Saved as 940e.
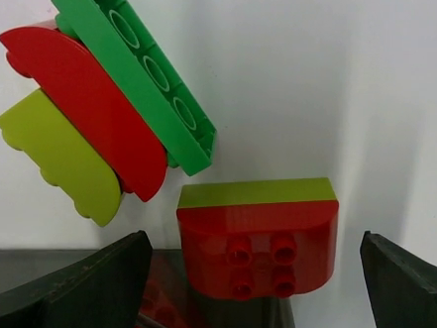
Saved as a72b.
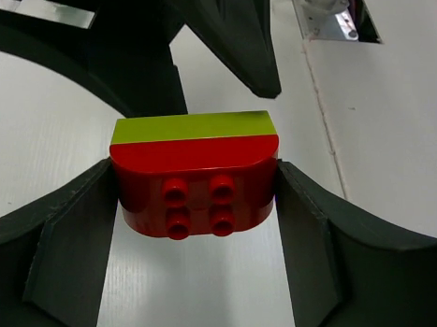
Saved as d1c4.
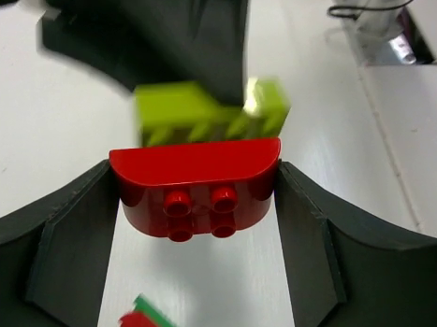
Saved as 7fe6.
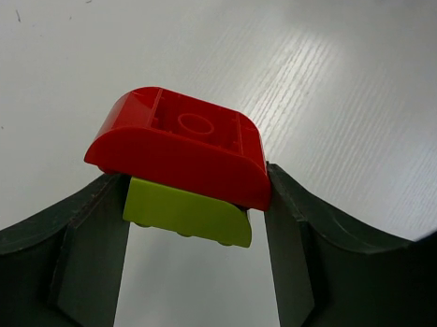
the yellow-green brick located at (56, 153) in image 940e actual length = 4.6 centimeters
